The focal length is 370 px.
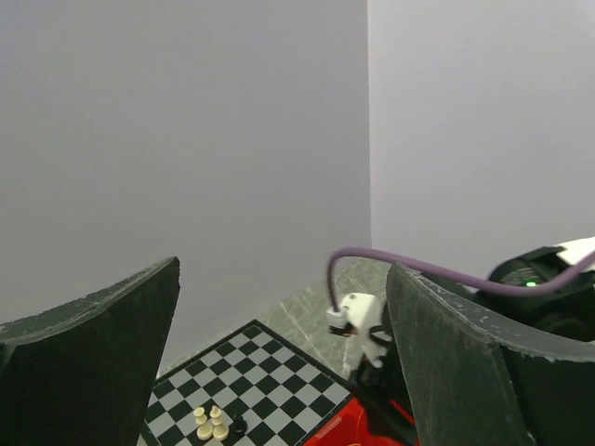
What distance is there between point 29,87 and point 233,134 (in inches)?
13.42

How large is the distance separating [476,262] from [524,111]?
14.20 inches

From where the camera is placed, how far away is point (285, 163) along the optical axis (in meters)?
0.84

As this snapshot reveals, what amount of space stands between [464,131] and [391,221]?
1.083ft

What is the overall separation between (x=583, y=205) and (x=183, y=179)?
752 millimetres

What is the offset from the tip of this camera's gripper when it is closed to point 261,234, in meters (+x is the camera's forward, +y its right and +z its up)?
(0.703, -0.075, -0.004)

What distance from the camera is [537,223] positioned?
73.9 centimetres

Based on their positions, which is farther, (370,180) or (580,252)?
(370,180)

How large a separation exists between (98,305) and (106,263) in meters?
0.62

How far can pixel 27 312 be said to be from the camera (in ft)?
1.93

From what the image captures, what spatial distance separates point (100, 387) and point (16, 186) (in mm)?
588

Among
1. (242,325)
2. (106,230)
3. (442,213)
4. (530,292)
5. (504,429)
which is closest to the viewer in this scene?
(504,429)

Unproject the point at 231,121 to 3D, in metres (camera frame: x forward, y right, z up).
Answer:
(0.731, -0.129, 0.209)

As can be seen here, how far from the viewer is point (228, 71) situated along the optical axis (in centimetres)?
69.8

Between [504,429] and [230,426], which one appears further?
[230,426]

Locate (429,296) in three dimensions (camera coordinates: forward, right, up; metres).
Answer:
(0.102, 0.038, -0.020)

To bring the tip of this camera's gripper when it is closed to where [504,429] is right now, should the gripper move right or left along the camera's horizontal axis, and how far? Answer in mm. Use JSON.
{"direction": "right", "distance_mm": 45}

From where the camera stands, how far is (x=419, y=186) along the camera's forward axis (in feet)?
3.05

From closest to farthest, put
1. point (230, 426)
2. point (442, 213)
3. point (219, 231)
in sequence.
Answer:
point (230, 426) < point (219, 231) < point (442, 213)

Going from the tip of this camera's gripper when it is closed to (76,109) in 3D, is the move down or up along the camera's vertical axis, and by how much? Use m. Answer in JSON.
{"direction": "up", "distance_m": 0.198}

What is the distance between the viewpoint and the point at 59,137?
1.823 feet

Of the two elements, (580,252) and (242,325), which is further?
(242,325)

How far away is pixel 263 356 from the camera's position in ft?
2.45

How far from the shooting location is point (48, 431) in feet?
0.24

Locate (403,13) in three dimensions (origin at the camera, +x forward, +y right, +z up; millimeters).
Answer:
(810, 242, 477)

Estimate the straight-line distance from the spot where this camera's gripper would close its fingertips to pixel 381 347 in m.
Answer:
0.28

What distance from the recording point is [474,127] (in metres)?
0.77
